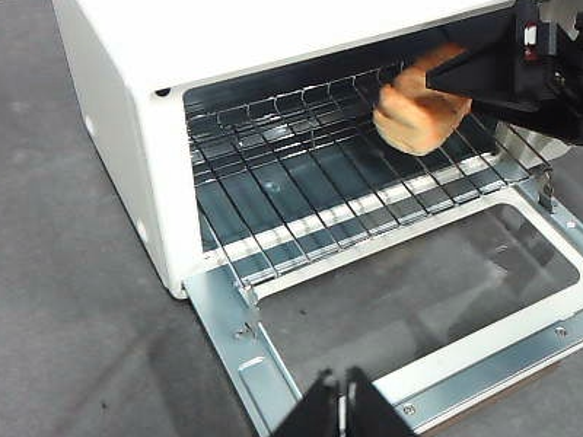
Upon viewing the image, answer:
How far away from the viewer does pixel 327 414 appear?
9.9 centimetres

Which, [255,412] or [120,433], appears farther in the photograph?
[120,433]

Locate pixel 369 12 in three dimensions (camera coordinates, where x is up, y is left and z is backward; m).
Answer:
(0.114, -0.043, -0.366)

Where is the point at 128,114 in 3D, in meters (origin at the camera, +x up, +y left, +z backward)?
(0.053, 0.082, -0.347)

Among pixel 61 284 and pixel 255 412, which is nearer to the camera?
pixel 255 412

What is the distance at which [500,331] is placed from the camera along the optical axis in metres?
0.43

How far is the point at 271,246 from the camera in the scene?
46.2 cm

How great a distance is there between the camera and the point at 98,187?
0.55 meters

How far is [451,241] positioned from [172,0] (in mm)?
287

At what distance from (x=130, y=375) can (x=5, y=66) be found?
368 millimetres

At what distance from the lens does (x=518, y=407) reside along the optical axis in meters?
0.43

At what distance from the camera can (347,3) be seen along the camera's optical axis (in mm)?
372

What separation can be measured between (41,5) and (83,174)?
0.27 metres

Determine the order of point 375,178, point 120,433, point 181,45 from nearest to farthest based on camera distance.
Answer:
point 181,45 < point 120,433 < point 375,178

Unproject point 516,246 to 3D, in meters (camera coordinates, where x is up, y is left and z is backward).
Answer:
(-0.023, -0.183, -0.526)

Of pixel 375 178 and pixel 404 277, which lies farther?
pixel 375 178

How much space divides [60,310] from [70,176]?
0.13 m

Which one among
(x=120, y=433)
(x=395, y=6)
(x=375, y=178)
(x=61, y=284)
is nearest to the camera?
(x=395, y=6)

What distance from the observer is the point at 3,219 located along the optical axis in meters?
0.53

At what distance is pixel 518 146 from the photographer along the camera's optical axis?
52.8 cm

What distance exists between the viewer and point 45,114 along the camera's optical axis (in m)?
0.61

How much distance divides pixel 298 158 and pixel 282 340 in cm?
16.6

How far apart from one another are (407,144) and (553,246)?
0.16 metres
